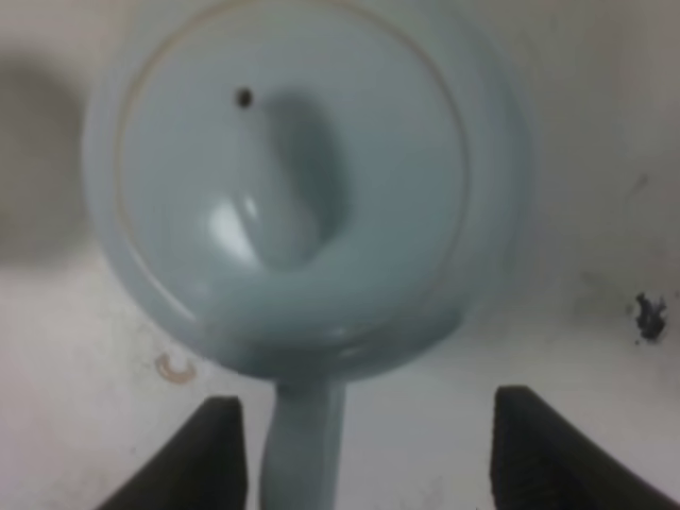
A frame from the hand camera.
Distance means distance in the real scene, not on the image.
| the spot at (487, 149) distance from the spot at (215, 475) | 10 cm |
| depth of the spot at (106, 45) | 16 cm |
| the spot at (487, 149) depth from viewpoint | 16 cm |
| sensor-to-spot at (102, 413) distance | 18 cm |
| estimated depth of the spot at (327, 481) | 18 cm |
